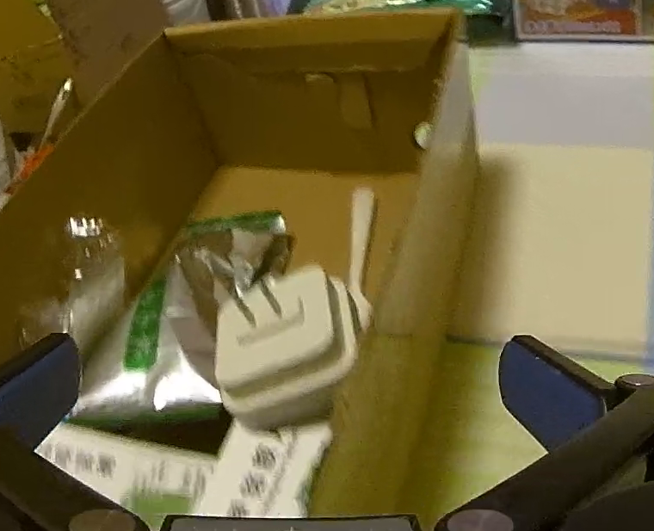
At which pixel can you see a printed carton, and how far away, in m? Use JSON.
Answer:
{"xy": [206, 469], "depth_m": 0.284}

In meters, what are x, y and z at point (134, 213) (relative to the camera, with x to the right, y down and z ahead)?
(-0.128, -0.033, 0.416)

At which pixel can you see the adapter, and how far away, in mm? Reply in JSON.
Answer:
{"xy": [288, 353], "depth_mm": 262}

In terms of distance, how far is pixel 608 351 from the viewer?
1.064ft

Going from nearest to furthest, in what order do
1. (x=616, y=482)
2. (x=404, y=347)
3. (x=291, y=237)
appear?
(x=616, y=482)
(x=404, y=347)
(x=291, y=237)

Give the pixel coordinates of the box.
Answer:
(443, 211)

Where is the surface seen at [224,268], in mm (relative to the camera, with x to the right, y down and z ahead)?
(-60, 2, 377)

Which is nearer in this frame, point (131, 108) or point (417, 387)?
point (417, 387)

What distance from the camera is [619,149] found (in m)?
0.424

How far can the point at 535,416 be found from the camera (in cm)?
11.7

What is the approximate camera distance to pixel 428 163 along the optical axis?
0.274 metres

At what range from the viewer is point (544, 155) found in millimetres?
439

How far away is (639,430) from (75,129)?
35.2 centimetres

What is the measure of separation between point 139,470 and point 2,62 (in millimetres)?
1013

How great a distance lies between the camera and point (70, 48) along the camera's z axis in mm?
1018

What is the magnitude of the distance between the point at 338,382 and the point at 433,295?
0.241 feet

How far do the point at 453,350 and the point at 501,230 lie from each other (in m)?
0.095

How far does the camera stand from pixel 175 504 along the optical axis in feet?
0.896

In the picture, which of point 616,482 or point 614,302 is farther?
point 614,302

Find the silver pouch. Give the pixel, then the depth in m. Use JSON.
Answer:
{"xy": [155, 348], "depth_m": 0.314}

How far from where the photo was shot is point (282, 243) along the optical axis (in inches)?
16.60
